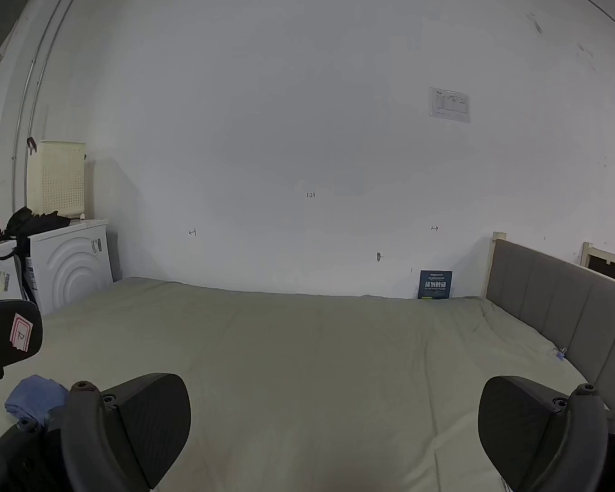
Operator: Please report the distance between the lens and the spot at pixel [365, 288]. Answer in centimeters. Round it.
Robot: roughly 126 cm
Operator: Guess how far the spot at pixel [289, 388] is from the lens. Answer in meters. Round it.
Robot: roughly 0.57 m
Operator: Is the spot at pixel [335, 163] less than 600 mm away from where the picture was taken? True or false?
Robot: false
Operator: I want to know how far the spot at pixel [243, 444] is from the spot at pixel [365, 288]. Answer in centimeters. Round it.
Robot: roughly 97 cm
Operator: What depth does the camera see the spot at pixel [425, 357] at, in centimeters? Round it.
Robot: roughly 66 cm
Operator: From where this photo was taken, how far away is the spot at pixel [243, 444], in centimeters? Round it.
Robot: roughly 40 cm
